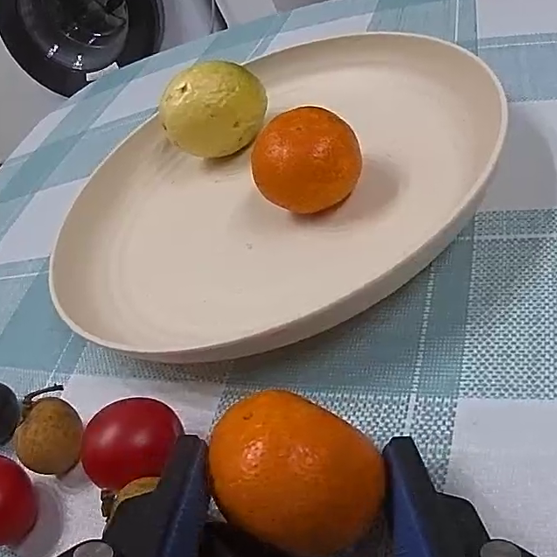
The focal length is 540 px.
Before I do anything, I need to know how wide the large orange at [300, 477] is. Use centimeters. Leave out the unit.

3.8

Which is closer to where the photo was taken from, the tomato at [129, 438] or the large orange at [300, 477]?

large orange

